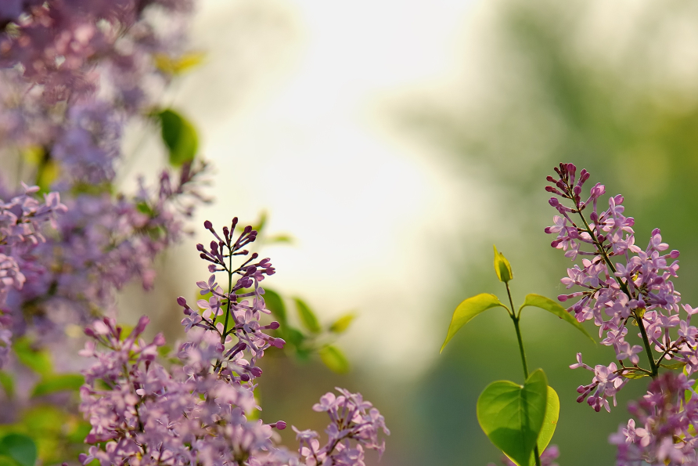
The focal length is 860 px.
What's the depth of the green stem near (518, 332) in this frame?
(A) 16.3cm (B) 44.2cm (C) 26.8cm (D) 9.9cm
(B) 44.2cm
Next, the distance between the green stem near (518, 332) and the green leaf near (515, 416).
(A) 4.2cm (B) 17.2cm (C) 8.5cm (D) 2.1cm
(A) 4.2cm
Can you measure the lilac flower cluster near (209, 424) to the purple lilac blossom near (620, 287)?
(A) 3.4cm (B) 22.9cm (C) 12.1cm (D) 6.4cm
(B) 22.9cm
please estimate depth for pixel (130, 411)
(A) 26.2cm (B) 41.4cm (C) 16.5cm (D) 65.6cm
(B) 41.4cm
